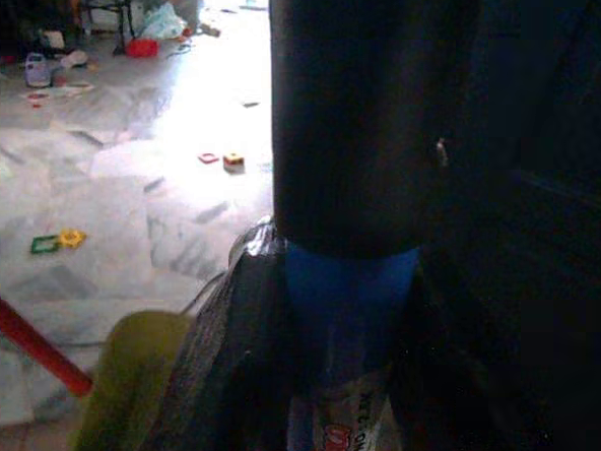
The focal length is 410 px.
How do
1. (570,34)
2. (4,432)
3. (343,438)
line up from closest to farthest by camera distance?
(343,438), (570,34), (4,432)

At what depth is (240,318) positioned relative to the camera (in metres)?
0.062

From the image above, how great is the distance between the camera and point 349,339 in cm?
7.0

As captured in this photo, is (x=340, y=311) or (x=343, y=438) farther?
(x=343, y=438)

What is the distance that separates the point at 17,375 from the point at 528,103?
1.089 m

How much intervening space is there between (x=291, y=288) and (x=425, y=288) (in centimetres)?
2.2

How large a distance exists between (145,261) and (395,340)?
1232 mm

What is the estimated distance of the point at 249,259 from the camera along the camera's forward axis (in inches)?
2.85

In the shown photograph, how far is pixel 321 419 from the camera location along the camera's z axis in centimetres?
8.4

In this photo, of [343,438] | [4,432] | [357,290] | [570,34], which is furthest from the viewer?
[4,432]

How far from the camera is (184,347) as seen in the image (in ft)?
0.216

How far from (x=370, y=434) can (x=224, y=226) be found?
130.8cm

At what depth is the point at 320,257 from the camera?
6.2 centimetres

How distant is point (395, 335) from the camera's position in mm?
73

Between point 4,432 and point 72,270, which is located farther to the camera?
point 72,270

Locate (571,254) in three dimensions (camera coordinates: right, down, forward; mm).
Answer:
(371, 39, 575)

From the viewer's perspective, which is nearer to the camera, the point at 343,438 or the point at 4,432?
the point at 343,438

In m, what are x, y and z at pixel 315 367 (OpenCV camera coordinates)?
(0.003, 0.026, 0.075)

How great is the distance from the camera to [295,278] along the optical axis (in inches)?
2.66

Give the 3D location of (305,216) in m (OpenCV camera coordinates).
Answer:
(0.001, -0.001, 0.060)

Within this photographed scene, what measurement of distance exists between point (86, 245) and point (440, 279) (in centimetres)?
134.9

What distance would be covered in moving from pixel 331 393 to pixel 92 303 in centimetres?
114.8

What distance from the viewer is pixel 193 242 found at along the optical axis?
4.249 ft
